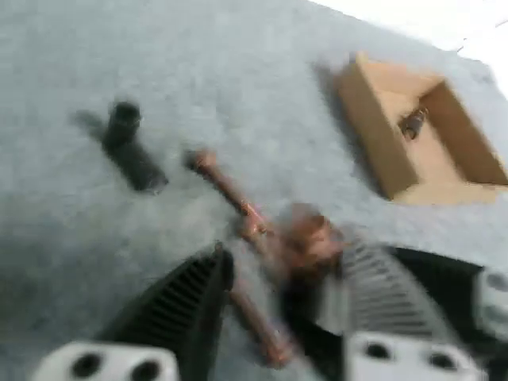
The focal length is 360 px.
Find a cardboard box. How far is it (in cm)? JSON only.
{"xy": [450, 166], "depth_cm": 37.7}
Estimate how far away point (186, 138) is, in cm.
24.3
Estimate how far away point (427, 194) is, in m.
0.304
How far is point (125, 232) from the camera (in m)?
0.196
